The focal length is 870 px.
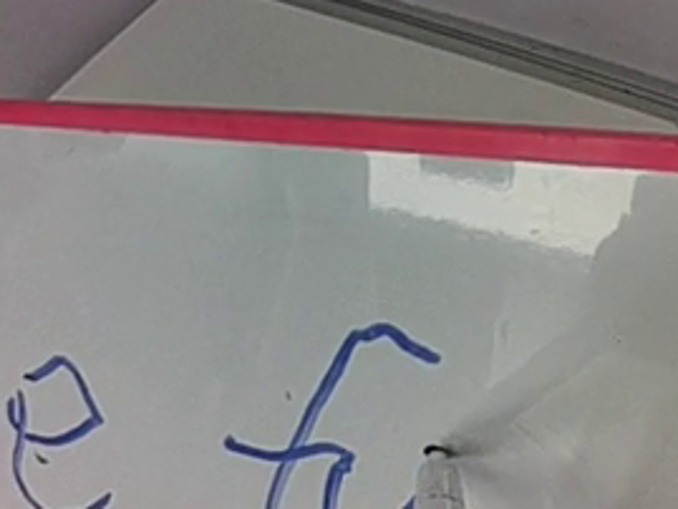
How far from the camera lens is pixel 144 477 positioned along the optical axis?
0.209 meters

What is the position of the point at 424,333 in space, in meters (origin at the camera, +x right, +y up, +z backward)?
(0.016, -0.015, -0.161)

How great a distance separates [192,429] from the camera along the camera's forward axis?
196 mm

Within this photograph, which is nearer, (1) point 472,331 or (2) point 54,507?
(1) point 472,331

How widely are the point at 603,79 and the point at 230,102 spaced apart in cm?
25.9

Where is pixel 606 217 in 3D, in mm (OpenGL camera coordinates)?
(44, 6, -139)

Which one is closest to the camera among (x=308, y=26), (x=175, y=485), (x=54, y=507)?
(x=175, y=485)

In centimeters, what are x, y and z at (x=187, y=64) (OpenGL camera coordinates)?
(-12.0, 14.7, -66.3)

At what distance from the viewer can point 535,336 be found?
0.494 ft

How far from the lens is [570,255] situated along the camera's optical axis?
144mm

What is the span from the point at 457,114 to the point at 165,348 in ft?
1.213

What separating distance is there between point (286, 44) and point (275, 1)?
0.082 metres

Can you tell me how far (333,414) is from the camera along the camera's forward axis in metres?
0.176

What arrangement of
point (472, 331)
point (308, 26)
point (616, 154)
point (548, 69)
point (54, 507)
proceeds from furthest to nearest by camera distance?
point (308, 26)
point (548, 69)
point (54, 507)
point (472, 331)
point (616, 154)

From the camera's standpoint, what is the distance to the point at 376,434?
0.172 m

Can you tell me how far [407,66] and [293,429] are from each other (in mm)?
428

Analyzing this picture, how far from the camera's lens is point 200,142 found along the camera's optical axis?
0.173 metres

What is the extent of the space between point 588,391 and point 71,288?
12.2 centimetres

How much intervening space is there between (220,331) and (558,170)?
8.1 cm

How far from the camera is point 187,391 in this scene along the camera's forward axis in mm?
193

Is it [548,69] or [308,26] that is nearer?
[548,69]

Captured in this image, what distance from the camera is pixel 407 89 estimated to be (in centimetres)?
56.0

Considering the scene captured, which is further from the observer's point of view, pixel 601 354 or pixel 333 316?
pixel 333 316
